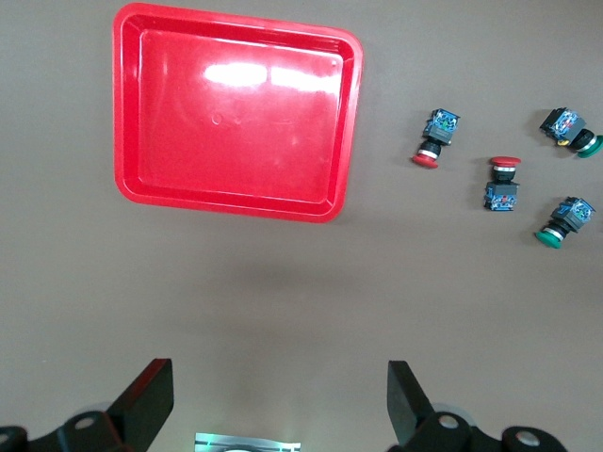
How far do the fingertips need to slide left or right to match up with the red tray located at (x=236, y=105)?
Left: 88 millimeters

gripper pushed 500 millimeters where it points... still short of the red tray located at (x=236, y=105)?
No

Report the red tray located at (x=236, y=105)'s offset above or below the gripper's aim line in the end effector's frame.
Up: 208 millimeters

